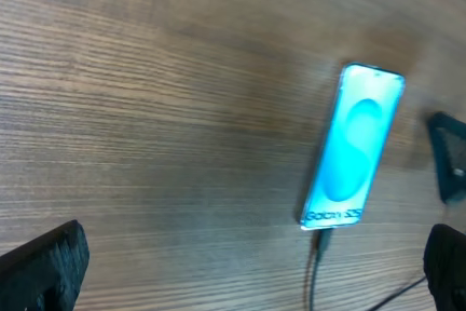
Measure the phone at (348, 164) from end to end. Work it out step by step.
Physical size ≈ 14.4 cm
Endpoints: (331, 226), (376, 67)
Size in pixels = √((376 − 331)² + (226 − 67)²) = 165 px
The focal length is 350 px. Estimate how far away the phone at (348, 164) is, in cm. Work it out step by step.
Depth = focal length × physical size / size in pixels = 350 × 14.4 / 165 = 30.5 cm
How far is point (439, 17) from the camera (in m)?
0.313
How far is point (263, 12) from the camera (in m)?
0.227
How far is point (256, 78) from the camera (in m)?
0.239
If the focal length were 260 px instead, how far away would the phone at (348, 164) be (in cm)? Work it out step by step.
Depth = focal length × physical size / size in pixels = 260 × 14.4 / 165 = 22.7 cm
